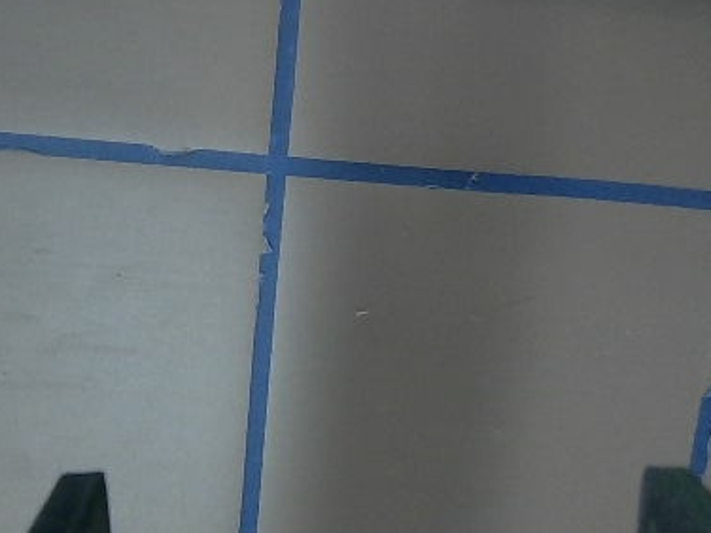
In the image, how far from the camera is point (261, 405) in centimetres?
46.9

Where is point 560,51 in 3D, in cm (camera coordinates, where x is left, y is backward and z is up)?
(-10.0, -44.2, 10.5)

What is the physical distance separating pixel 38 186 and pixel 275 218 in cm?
12.1

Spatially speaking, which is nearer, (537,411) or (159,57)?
(159,57)

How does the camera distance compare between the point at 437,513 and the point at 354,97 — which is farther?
the point at 437,513

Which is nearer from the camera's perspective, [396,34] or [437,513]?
[396,34]

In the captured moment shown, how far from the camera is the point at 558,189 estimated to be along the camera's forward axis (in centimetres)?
45.4

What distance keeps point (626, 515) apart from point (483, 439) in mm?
90

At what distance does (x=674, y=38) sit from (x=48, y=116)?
0.312 m

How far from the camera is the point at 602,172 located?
0.453 metres

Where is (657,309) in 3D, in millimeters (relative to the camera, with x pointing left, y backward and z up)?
(-156, -467, -22)

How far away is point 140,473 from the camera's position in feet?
1.550

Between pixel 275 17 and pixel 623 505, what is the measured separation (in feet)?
1.039

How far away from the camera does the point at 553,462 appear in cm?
48.1

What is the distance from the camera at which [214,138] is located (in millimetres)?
443

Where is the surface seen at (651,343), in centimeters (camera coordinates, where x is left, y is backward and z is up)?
(-15.4, -47.1, -4.0)

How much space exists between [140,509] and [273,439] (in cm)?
8.3

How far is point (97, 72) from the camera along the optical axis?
0.435 m

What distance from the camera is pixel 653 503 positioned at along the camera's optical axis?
0.140 metres

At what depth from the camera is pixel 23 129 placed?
438 millimetres

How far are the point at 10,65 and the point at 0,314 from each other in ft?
0.419
